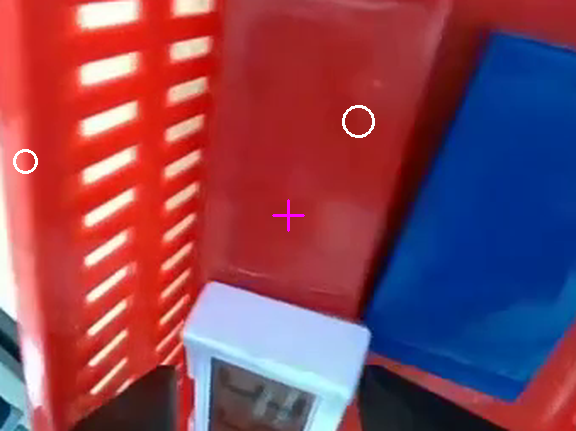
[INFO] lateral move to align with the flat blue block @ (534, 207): Right 4.3cm.
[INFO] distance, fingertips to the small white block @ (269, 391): 0.5cm.
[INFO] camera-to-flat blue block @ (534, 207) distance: 9.2cm.
